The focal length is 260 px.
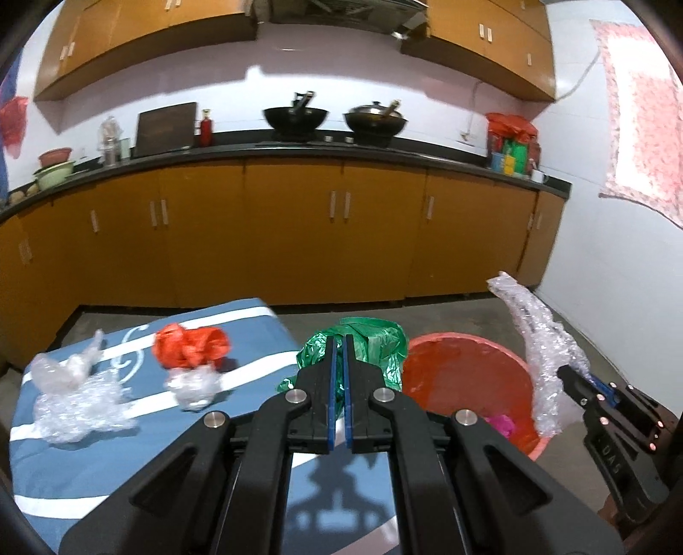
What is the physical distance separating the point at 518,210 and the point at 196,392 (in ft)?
5.172

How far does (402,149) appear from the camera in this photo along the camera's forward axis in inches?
57.75

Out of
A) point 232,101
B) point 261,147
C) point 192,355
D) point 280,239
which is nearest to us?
point 192,355

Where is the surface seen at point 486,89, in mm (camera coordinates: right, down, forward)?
(1064, -1374, 1336)

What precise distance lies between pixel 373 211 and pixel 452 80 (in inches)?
49.04

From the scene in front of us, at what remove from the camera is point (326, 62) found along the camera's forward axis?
1.149 m

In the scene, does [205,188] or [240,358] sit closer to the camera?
[240,358]

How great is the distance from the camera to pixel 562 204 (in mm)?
1226

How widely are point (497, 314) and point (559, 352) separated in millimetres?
1432

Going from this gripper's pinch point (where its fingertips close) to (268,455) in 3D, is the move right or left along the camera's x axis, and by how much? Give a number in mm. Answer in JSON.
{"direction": "left", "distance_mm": 18}

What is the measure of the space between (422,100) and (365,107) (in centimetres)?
58.8

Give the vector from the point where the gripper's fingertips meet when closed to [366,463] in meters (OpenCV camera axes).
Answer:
(0.027, 0.159, 0.093)

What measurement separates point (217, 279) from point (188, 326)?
758mm

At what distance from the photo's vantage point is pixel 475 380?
0.426 m

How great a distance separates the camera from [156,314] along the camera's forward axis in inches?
44.18

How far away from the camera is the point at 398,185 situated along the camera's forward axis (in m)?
1.032

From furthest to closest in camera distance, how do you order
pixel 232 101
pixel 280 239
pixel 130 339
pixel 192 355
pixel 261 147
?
pixel 232 101 → pixel 280 239 → pixel 261 147 → pixel 130 339 → pixel 192 355

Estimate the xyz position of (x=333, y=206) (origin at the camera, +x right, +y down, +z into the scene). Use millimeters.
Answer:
(-32, -285, 1027)

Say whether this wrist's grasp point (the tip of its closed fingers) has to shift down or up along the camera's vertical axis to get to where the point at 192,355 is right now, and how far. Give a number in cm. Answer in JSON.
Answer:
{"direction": "down", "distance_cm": 6.1}

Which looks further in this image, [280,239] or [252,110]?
[252,110]

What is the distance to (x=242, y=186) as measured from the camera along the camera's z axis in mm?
918

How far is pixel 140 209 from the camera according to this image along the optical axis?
84.7cm

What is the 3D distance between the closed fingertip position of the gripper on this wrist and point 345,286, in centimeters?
109.2

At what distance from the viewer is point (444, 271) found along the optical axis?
4.244ft

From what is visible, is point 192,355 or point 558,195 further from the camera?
point 558,195

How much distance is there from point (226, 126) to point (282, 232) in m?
0.817

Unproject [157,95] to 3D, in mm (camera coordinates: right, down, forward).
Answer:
(-1112, -1104, 1004)
